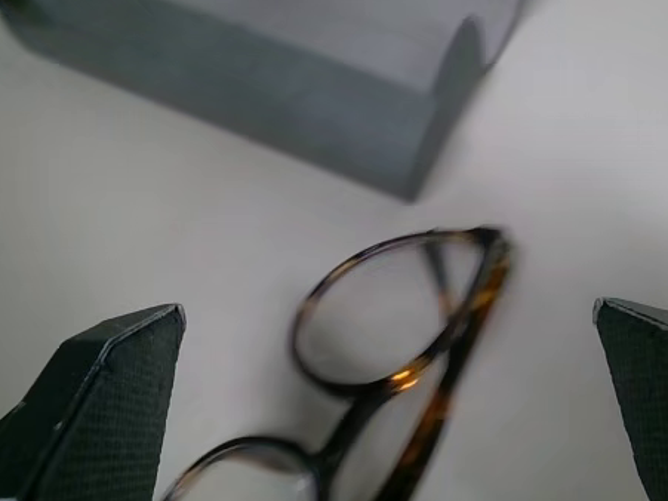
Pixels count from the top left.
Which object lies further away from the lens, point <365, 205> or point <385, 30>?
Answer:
Point <385, 30>.
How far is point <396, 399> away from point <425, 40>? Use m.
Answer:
0.129 m.
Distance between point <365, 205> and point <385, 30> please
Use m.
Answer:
0.076 m.
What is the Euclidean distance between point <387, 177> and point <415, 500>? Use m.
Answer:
0.090 m.
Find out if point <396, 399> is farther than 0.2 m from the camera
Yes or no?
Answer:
No.
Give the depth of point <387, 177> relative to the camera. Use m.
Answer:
0.175 m.
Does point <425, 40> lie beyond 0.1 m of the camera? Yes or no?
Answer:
Yes.
